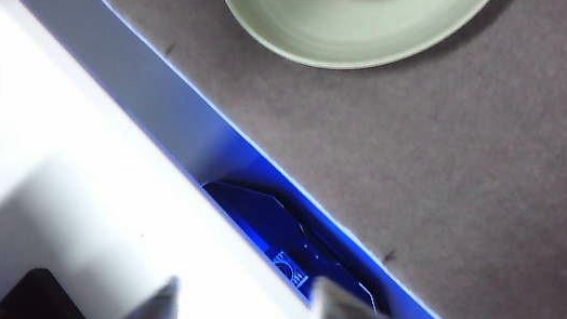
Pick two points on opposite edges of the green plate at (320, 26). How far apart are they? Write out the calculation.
Actual span ≈ 16.3 cm
Edges: (227, 4), (484, 4)
Apparent span = 484 - 227 = 257 px
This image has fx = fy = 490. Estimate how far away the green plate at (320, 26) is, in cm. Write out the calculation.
Distance from the camera = focal length · actual span / apparent span = 490 · 16.3 / 257 = 31.1 cm
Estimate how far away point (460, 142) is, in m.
0.305
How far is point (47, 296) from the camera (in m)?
0.351
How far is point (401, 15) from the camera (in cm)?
32.1
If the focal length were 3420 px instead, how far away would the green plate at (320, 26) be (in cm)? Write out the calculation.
Distance from the camera = focal length · actual span / apparent span = 3420 · 16.3 / 257 = 216.9 cm
